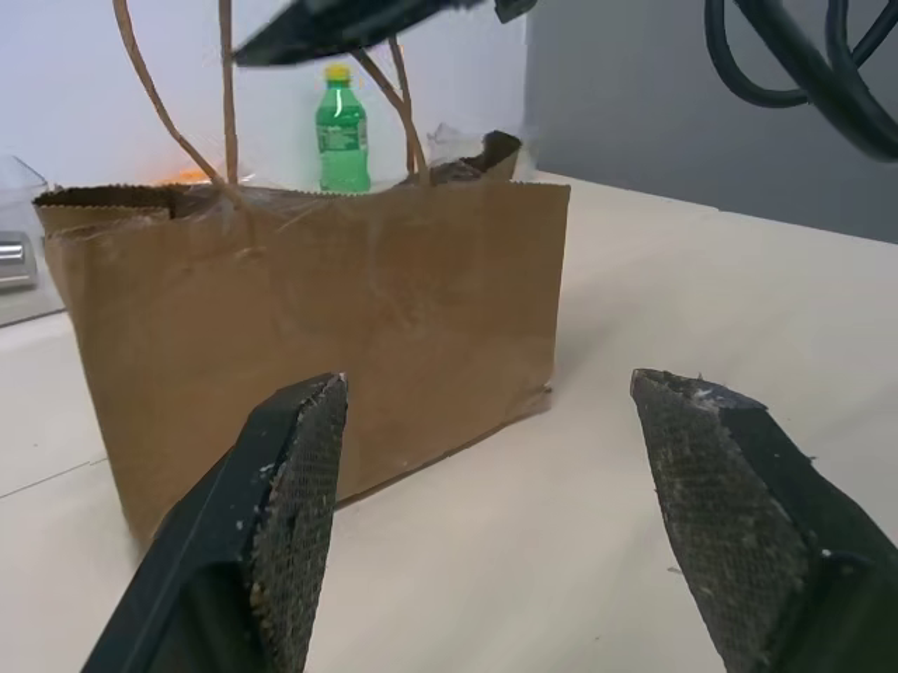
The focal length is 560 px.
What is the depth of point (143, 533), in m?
0.209
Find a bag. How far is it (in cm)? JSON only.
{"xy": [206, 302], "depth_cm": 19.6}
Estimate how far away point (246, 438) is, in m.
0.073
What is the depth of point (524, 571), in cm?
21.7
